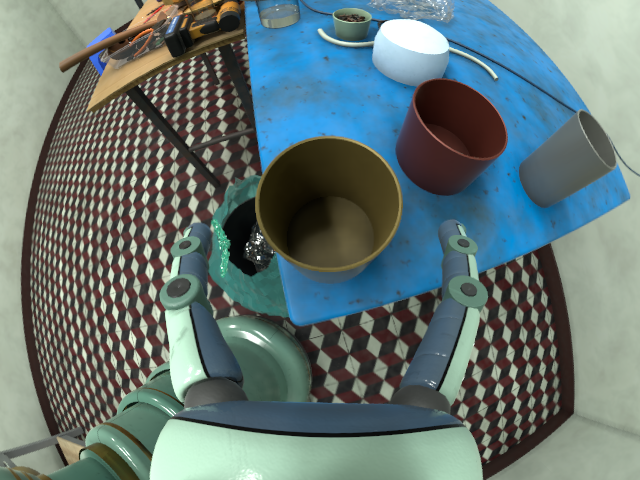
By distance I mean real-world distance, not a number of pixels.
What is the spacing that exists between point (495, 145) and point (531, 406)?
1.413 m

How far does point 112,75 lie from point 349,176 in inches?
27.28

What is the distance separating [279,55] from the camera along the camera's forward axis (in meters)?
0.284

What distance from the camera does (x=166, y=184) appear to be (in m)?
1.109

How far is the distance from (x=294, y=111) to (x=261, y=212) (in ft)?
0.570

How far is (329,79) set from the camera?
0.266 metres

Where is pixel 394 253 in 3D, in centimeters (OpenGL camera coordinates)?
(6.5, -1.2, -21.3)

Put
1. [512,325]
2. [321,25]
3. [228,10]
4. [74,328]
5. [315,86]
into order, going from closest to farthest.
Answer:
[315,86] → [321,25] → [228,10] → [512,325] → [74,328]

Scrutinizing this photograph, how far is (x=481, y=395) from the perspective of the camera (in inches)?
31.60

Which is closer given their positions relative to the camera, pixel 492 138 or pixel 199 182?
pixel 492 138

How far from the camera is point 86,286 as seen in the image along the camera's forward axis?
1004mm

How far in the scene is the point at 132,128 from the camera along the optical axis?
4.073ft

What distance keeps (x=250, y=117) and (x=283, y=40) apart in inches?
18.03

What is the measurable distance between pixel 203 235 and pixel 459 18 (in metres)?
0.597

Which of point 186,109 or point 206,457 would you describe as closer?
point 206,457

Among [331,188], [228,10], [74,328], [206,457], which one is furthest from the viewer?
[74,328]

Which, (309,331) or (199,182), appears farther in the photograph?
(199,182)

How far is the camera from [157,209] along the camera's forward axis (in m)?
1.079

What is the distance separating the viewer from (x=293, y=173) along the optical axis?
16.7 cm

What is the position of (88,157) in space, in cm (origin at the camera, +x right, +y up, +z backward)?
(-170.5, 60.8, -123.1)

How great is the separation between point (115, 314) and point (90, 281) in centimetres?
30.3

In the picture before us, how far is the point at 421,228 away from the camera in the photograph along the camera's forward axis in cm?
21.7

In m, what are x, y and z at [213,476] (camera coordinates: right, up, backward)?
(-0.013, -0.029, -0.019)
